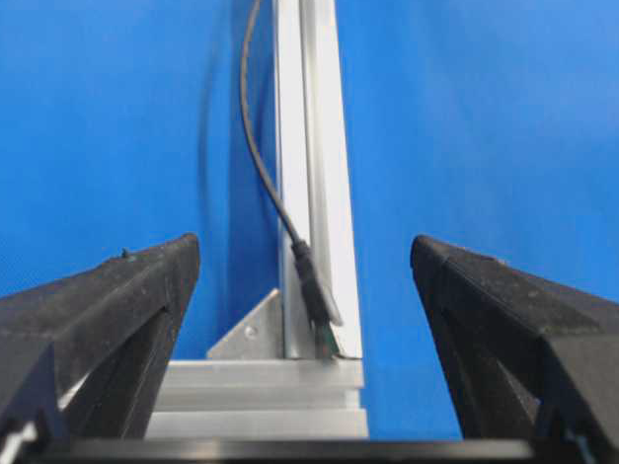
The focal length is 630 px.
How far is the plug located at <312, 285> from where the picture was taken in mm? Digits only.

250

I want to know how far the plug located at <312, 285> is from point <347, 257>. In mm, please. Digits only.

29

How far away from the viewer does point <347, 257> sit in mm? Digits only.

272

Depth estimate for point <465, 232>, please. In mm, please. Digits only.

314

